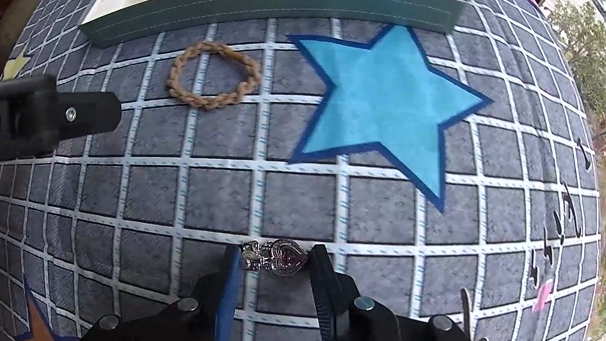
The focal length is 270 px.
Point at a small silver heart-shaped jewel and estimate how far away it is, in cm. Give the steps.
Position in the image: (281, 260)
Opposite edges: (274, 240), (274, 274)
Apparent span = 274 - 240 = 34 px
Real span ≈ 1.6 cm
Depth = focal length * real span / apparent span = 270 * 1.6 / 34 = 12.7 cm
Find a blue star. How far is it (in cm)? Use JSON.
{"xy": [381, 103], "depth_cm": 13.9}
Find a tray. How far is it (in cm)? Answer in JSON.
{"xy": [273, 12], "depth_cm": 15.4}
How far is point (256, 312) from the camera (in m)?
0.128
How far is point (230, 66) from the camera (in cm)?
15.6
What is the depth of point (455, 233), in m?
0.121
